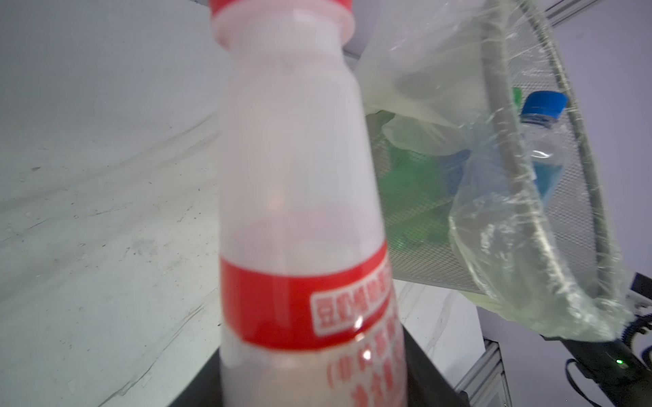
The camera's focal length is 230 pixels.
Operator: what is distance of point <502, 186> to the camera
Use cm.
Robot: roughly 11.9 cm
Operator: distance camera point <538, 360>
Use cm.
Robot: roughly 59.3 cm
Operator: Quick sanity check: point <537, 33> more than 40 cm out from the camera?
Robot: no
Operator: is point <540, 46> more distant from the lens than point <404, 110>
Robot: yes
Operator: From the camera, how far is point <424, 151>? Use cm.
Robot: roughly 15.6 cm
